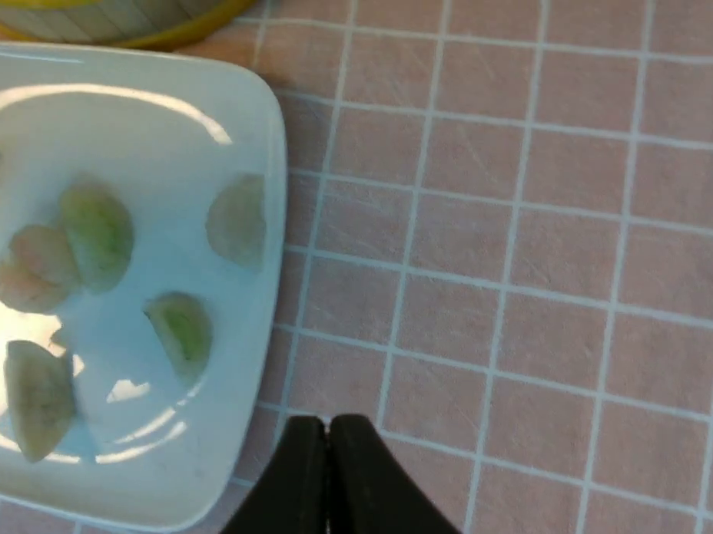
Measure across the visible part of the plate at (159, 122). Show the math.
Actual size ≈ 24.5 cm
Edges: (20, 502), (118, 50)
Size in pixels = √((118 − 20)² + (502 − 50)²) = 463 px
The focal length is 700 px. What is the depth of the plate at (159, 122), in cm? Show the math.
Depth = focal length × actual size / size in pixels = 700 × 24.5 / 463 = 37.0 cm
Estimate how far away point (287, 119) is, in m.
0.371
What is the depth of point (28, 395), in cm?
35.7
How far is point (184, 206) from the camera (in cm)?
37.2
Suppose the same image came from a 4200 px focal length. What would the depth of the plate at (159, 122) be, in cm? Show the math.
Depth = focal length × actual size / size in pixels = 4200 × 24.5 / 463 = 222.2 cm
